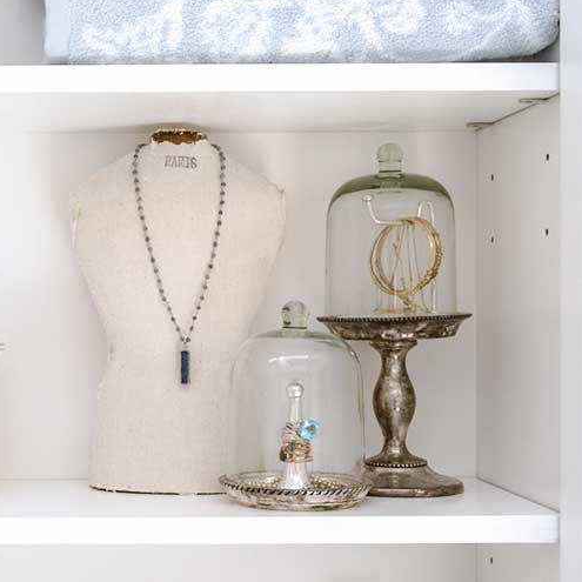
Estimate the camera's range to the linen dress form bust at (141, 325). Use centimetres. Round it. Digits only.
136
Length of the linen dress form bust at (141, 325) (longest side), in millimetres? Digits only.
241
